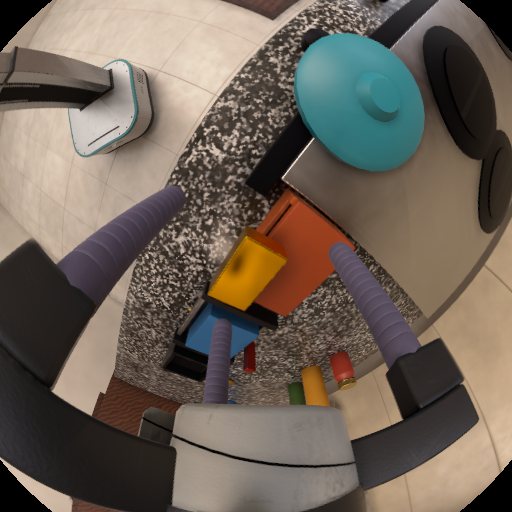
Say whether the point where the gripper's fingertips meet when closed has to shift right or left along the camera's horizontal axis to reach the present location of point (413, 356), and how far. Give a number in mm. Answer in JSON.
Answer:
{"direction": "right", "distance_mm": 65}

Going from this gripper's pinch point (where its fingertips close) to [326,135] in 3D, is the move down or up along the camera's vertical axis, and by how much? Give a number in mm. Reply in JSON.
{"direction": "up", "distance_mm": 128}

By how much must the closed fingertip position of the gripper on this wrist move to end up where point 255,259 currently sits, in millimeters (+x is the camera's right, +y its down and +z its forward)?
(6, -2, 48)

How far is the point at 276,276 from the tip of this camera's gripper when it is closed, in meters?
0.11

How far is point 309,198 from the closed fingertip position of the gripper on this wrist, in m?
0.13

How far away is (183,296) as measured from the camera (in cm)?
33.5

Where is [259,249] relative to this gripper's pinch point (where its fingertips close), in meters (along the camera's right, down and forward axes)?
(0.010, -0.011, 0.043)

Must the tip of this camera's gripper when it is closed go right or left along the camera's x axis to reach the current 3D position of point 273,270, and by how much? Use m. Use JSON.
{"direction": "right", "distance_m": 0.024}

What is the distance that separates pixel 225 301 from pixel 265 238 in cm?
8.4

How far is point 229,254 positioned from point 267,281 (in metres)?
0.05

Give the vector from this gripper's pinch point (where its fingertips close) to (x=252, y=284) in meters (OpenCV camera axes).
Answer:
(0.003, 0.025, 0.064)

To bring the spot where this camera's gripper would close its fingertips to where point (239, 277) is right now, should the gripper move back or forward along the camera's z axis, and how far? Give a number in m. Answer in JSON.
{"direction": "forward", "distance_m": 0.059}

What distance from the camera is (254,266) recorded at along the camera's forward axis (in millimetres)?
193

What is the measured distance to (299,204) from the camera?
195 mm

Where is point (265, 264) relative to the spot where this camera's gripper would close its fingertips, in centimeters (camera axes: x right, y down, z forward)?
(1.6, 0.3, 5.2)

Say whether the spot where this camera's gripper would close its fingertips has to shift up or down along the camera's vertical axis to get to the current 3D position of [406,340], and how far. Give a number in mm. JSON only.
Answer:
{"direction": "down", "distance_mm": 28}

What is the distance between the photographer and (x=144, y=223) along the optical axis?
0.06 m

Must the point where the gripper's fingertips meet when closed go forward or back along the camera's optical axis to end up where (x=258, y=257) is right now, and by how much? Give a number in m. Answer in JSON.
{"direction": "forward", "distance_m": 0.047}

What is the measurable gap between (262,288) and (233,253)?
5.1 centimetres

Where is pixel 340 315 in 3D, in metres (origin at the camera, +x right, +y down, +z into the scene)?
(0.177, 0.125, 0.375)
